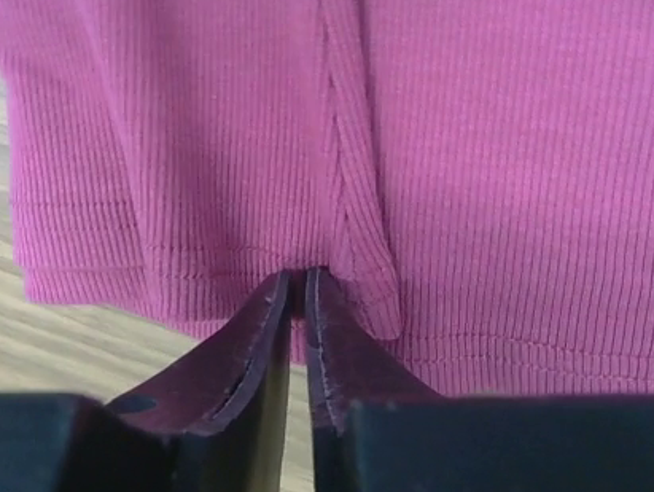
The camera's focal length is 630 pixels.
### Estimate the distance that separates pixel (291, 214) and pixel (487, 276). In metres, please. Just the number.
0.050

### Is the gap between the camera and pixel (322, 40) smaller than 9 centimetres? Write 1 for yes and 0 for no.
0

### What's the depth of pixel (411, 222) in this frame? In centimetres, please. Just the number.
15.3

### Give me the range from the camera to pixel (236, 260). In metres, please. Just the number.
0.165

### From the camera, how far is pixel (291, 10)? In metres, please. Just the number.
0.141

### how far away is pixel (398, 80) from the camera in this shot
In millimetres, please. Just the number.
144

